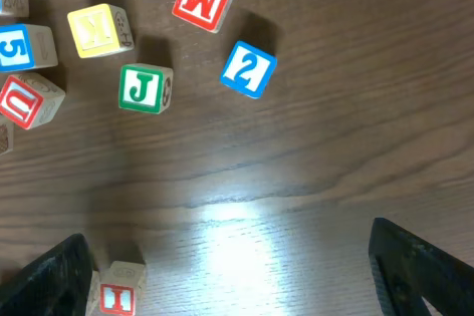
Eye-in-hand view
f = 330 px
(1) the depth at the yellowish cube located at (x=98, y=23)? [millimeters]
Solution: 216 mm
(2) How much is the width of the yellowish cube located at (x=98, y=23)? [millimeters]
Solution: 38 mm
